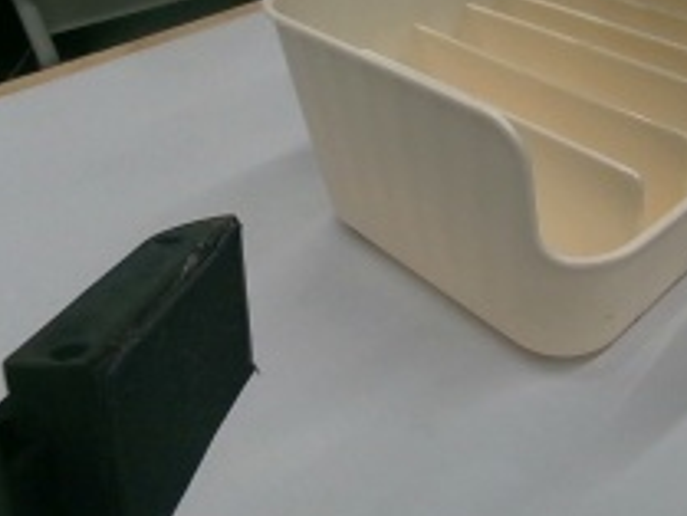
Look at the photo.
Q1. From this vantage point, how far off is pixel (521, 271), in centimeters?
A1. 19.8cm

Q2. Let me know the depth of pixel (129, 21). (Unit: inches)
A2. 66.9in

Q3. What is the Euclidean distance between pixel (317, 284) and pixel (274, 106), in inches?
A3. 5.5in

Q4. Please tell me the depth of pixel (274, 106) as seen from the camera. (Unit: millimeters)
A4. 376mm

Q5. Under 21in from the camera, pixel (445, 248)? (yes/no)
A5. Yes

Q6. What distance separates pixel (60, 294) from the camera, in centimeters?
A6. 28.7cm

